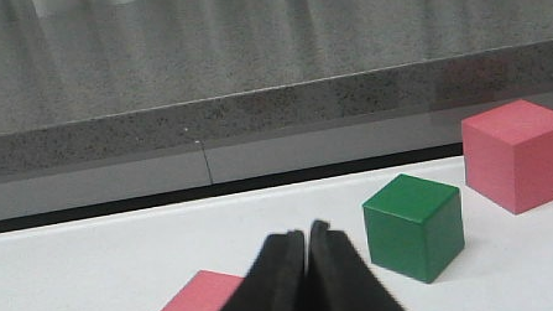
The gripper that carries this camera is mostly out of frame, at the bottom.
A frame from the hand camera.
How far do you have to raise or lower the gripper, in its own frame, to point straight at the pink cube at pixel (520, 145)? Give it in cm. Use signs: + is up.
-8.9
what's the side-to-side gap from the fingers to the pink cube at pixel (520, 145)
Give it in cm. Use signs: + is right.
+15.8
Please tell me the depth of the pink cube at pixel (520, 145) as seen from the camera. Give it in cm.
43.6
